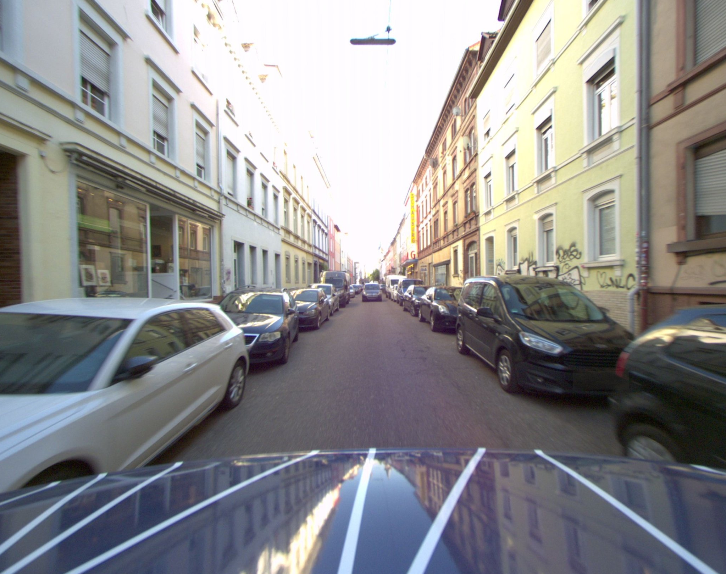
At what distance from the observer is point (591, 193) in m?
8.57

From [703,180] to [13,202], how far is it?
12.1 m

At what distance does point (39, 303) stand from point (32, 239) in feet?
3.60

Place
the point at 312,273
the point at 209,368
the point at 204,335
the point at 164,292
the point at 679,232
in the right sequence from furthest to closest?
the point at 312,273 → the point at 164,292 → the point at 679,232 → the point at 204,335 → the point at 209,368

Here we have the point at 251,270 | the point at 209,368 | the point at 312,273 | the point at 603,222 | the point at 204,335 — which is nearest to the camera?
the point at 209,368

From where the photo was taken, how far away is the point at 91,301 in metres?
7.77

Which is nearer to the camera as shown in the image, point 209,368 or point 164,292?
point 209,368

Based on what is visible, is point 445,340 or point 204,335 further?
point 445,340

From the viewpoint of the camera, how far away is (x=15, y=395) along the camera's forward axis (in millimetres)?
2106

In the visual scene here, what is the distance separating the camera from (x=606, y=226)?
28.1ft

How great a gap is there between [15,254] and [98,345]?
4903 millimetres

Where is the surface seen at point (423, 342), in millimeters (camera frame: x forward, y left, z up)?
(8849, -1689, -1538)

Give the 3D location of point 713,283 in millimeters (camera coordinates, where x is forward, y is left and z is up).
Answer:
(5538, -6260, 67)

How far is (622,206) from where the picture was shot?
753cm

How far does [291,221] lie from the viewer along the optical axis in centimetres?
2381

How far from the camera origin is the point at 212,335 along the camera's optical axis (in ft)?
13.1

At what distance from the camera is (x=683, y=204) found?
6.03 meters

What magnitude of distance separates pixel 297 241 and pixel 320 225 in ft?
35.5

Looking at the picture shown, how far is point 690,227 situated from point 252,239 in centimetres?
1538

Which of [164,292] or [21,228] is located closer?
[21,228]

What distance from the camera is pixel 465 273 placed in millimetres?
20616

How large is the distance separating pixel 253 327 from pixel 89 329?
3.53 meters

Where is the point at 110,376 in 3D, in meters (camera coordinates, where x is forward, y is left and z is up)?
(2.39, 1.81, -0.64)
